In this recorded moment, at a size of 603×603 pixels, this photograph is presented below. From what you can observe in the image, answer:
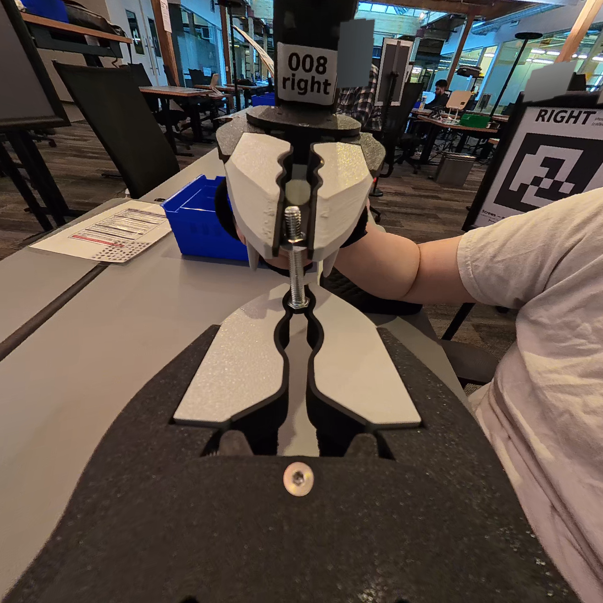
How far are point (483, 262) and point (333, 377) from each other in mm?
325

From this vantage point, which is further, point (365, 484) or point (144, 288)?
point (144, 288)

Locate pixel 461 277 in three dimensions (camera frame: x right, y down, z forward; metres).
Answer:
(0.209, -0.031, 0.330)

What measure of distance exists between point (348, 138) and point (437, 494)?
0.167m

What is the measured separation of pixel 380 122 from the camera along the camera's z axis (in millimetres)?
1709

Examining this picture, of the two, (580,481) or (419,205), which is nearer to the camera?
(580,481)

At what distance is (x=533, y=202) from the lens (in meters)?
0.573

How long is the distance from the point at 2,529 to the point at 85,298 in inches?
11.41

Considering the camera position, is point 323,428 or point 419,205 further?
point 419,205

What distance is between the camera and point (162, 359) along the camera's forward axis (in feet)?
1.073

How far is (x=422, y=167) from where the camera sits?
439.7 centimetres

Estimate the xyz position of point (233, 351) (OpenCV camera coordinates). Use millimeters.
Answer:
(-23, 16, 84)

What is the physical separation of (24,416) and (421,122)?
4993 mm

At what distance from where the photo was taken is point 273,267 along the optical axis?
23.5cm

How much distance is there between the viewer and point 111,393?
0.941ft

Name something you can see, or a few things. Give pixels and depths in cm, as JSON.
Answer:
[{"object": "printed sheet", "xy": [107, 228], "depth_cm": 57.0}, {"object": "grey table", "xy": [98, 342], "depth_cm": 33.7}, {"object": "silver nut", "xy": [295, 240], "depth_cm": 9.0}, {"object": "marker board", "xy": [554, 169], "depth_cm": 52.7}, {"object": "blue bin", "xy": [195, 225], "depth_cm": 46.4}, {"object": "silver bolt", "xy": [295, 277], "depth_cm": 10.3}]

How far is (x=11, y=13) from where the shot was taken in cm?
56.1

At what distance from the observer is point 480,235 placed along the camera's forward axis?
32.2 centimetres
